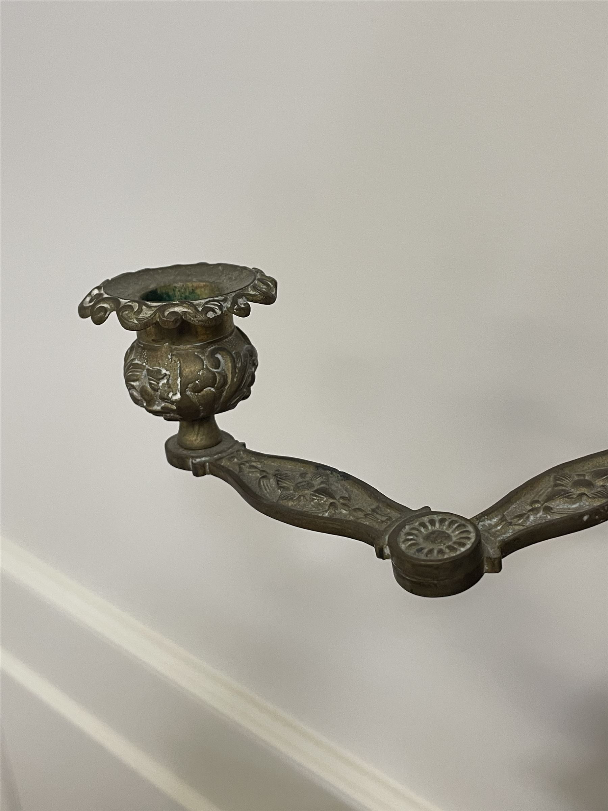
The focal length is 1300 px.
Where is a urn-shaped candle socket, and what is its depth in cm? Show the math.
Pixel: (185, 341)
Edges: (166, 268), (211, 446)
Span in pixels = √((211 − 166)² + (446 − 268)²) = 184 px
True span ≈ 5.3 cm
Distance = focal length × true span ÷ span in pixels = 1300 × 5.3 ÷ 184 = 37.4 cm
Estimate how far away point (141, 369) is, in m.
0.374
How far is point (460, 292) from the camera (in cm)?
49.4
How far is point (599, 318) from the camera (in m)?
0.459
